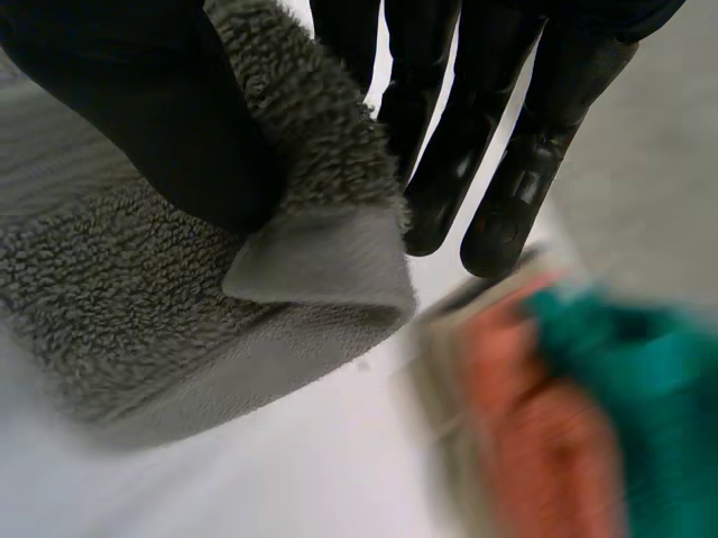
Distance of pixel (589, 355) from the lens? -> about 0.207m
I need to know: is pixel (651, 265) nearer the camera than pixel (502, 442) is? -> nope
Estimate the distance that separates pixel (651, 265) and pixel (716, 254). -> about 0.067m
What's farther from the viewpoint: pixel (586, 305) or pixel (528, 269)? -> pixel (528, 269)
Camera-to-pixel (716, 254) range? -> about 0.528m
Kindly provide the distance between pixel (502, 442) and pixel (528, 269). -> about 0.122m
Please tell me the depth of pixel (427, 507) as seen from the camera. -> about 0.252m
